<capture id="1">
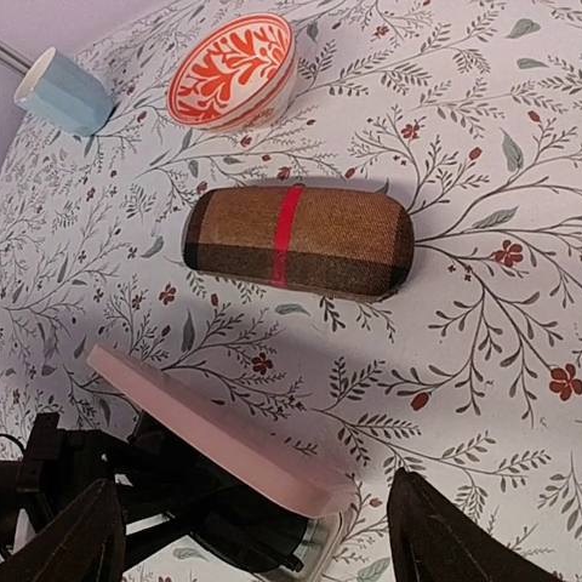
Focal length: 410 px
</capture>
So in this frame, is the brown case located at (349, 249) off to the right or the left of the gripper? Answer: Right
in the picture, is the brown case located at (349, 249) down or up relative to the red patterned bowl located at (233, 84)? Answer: Down
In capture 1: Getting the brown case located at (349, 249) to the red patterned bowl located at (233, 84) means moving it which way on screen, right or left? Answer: Left
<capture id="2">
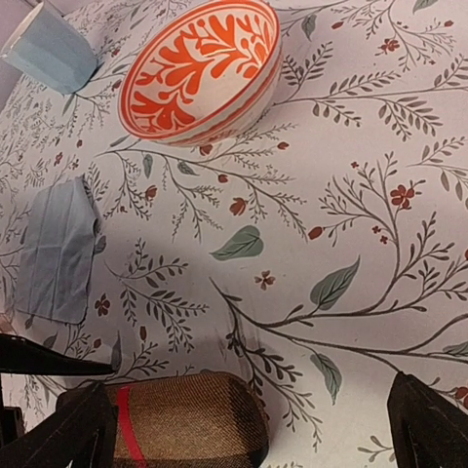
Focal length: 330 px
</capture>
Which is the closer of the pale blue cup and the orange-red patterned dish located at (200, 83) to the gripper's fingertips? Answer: The orange-red patterned dish
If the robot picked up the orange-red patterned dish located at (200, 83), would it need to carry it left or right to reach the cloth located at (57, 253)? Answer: Left
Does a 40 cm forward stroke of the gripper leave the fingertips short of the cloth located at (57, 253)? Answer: No
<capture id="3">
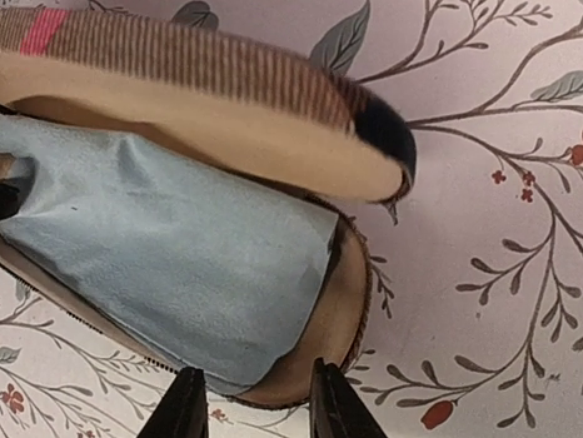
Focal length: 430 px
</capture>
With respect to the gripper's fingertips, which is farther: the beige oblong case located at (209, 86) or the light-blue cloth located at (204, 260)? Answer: The beige oblong case
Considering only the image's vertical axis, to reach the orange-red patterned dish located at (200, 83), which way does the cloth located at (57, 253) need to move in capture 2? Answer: Up
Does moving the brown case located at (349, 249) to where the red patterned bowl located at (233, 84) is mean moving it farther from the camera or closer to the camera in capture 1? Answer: Farther
